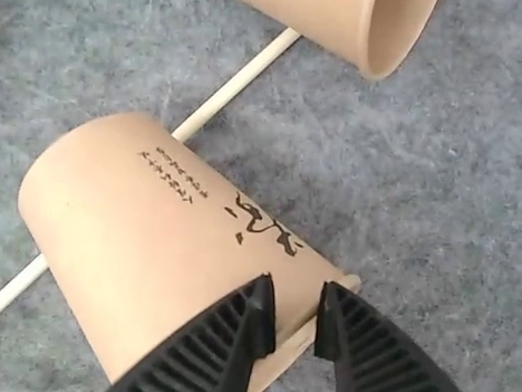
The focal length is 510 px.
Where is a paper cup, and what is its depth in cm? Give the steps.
Pixel: (145, 235)
Opposite edges: (96, 353), (229, 182)
Apparent size = √((229 - 96)² + (353 - 182)²) = 217 px
Actual size ≈ 5.9 cm
Distance from the camera = focal length · actual size / apparent size = 510 · 5.9 / 217 = 13.9 cm
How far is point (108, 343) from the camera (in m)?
0.13
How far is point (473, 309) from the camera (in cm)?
16.6
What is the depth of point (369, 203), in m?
0.17
